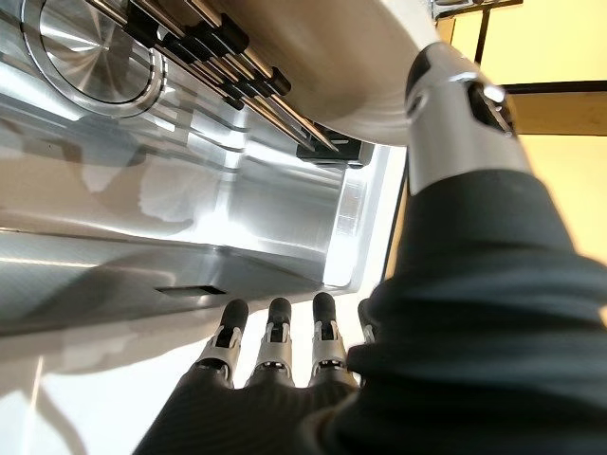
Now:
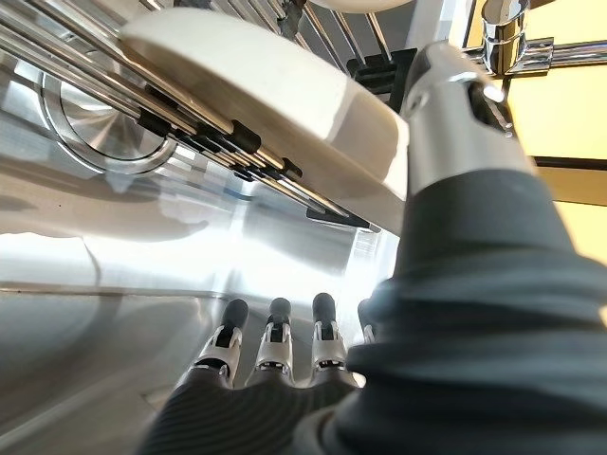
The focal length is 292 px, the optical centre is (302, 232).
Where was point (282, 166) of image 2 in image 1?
[271, 75]
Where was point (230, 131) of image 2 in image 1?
[219, 24]
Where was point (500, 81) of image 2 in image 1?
[480, 13]
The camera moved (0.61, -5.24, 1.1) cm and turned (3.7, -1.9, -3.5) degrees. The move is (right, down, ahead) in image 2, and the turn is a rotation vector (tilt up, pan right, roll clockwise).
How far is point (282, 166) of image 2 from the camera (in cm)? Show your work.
Match in image 1: (271, 75)
Lens distortion: small
Corrected for the turn = (271, 75) rotated by (-3.7, 1.9, 3.5) degrees = (290, 98)
Parallax in y = 98 - 166 = -68 px
Pixels from centre = 98 - 232 = -134 px
Depth = (focal length * move down - pixels from centre * move ahead) / parallax = (292 * (-5.24) - (-134) * 1.1) / (-68) = (-1530.08 - (-147.4)) / (-68) = -1382.68 / (-68) = 20.3 cm
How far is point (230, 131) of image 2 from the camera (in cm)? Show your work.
Match in image 1: (219, 24)
Lens distortion: small
Corrected for the turn = (219, 24) rotated by (-3.7, 1.9, 3.5) degrees = (244, 49)
Parallax in y = 49 - 131 = -82 px
Pixels from centre = 49 - 232 = -183 px
Depth = (focal length * move down - pixels from centre * move ahead) / parallax = (292 * (-5.24) - (-183) * 1.1) / (-82) = (-1530.08 - (-201.3)) / (-82) = -1328.78 / (-82) = 16.2 cm
